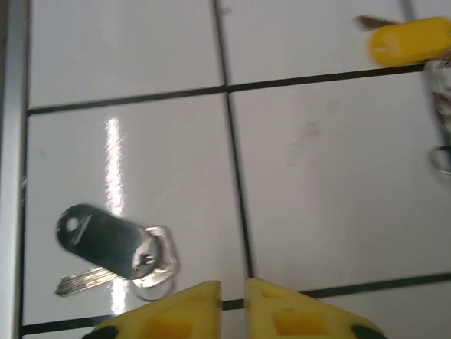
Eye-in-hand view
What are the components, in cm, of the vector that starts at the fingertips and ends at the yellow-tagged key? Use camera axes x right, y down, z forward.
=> (8.2, -10.3, 5.4)
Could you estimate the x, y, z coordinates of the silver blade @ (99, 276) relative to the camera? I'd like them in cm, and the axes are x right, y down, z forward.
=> (-5.5, 4.0, 13.0)
